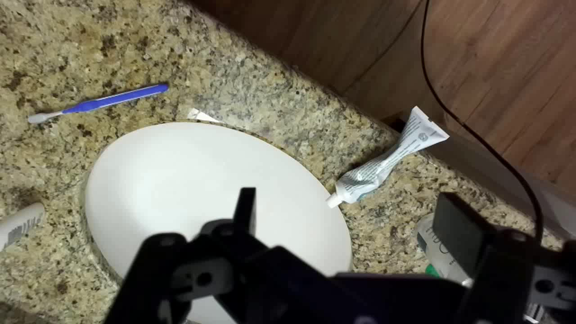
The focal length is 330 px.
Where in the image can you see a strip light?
strip light not found
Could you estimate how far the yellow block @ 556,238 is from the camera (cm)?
yellow block not visible
